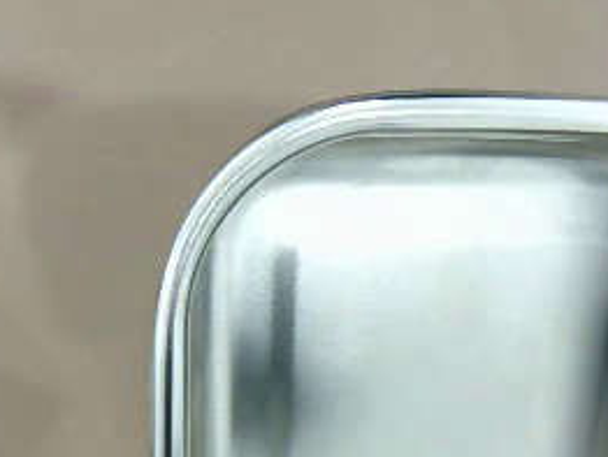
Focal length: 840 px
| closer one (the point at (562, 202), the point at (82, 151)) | point at (562, 202) |
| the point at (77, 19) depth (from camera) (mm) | 322 |
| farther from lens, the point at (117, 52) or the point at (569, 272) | point at (117, 52) |
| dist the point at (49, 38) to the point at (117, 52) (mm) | 28 |
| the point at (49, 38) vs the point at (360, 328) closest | point at (360, 328) |
